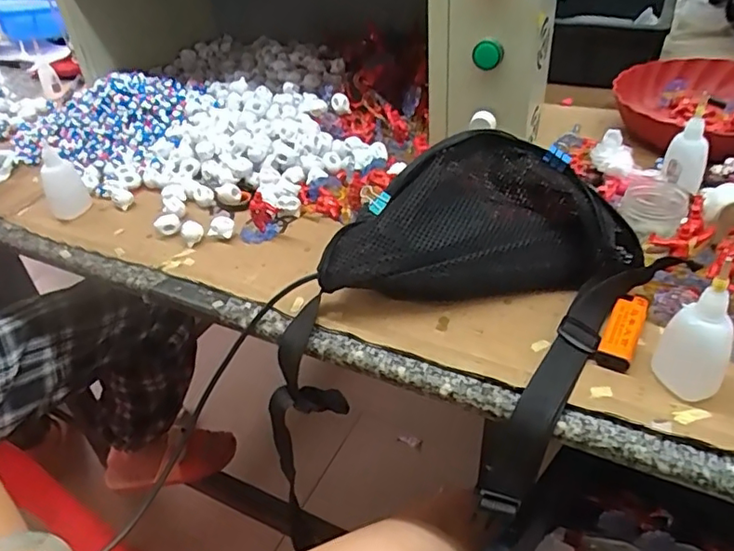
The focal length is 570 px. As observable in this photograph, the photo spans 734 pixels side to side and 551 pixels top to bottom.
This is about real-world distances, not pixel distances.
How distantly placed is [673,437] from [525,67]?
41.7 cm

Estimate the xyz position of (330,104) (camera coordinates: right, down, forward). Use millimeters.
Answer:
(-47, -221, 737)

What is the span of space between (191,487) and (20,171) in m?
0.632

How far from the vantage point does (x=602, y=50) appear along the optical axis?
32.97 inches

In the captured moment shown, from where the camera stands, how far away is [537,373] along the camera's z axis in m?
0.411

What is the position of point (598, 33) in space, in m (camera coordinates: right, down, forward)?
(0.339, -0.355, 0.834)

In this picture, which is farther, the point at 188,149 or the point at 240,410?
the point at 240,410

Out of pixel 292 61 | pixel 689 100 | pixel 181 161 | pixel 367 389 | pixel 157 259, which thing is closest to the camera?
pixel 157 259

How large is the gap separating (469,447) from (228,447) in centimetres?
50.5

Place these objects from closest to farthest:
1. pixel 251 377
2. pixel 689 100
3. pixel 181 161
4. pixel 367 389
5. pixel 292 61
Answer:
pixel 181 161
pixel 689 100
pixel 292 61
pixel 251 377
pixel 367 389

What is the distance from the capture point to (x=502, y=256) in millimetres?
461

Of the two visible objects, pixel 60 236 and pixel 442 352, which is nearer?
pixel 442 352

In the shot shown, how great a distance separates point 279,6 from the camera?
1.037 m

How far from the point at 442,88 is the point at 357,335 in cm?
33.8

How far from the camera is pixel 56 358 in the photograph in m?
0.743

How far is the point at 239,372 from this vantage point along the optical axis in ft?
3.584

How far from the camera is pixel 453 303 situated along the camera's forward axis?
483 mm

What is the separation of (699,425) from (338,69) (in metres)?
0.682

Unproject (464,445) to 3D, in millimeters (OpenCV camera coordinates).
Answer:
(211, 366, 1229)

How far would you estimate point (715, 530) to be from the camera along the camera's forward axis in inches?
21.75

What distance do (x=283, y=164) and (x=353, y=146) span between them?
87mm

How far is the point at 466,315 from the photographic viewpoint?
1.536ft

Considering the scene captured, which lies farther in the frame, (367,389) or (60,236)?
(367,389)
